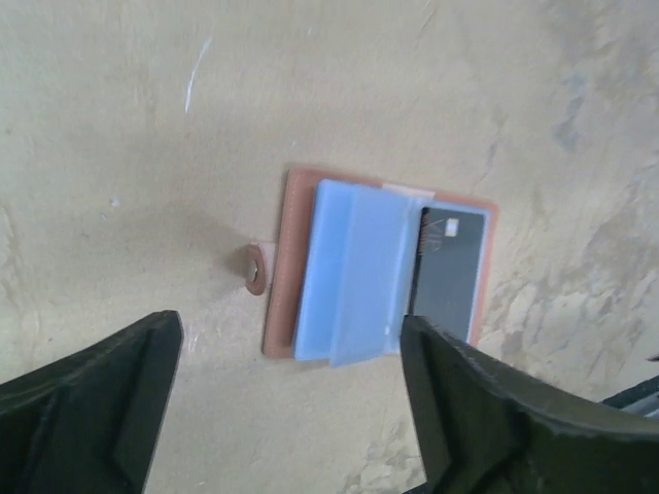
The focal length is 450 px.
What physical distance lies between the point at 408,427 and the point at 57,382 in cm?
26.5

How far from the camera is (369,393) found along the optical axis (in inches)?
11.17

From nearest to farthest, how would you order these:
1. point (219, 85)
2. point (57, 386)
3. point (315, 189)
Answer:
point (57, 386)
point (219, 85)
point (315, 189)

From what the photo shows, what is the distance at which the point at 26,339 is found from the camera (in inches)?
7.23

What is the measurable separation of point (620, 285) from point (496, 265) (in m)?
0.173

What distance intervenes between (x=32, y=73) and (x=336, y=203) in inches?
5.68

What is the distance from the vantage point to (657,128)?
41.1 centimetres

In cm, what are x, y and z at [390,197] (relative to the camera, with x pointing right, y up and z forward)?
(3.5, 2.8, 25.5)

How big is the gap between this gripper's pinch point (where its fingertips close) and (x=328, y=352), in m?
0.102

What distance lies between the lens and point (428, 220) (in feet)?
0.896

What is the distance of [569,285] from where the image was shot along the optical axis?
1.238 feet

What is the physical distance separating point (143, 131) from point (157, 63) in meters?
0.031

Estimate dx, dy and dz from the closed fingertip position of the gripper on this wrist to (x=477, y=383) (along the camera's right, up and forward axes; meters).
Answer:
(0.042, -0.001, -0.061)

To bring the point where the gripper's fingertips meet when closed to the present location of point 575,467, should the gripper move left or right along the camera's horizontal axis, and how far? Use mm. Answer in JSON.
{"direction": "right", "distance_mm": 43}

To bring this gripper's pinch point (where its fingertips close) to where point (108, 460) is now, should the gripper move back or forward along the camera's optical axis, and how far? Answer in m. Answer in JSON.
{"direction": "back", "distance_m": 0.054}

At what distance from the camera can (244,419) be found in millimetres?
241

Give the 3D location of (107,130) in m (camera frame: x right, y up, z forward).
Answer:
(-0.097, 0.051, 0.189)

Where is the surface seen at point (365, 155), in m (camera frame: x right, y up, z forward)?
(0.020, 0.052, 0.257)

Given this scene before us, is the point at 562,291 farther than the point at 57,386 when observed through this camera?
Yes

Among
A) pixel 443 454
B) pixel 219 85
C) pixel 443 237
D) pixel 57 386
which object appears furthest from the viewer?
pixel 443 237

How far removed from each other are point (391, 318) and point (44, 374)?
0.676ft

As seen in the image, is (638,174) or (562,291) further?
(638,174)

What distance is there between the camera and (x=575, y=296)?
15.08 inches

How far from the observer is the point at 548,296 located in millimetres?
364

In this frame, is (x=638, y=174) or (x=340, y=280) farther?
(x=638, y=174)

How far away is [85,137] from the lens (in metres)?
0.185

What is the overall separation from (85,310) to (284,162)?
0.391 feet
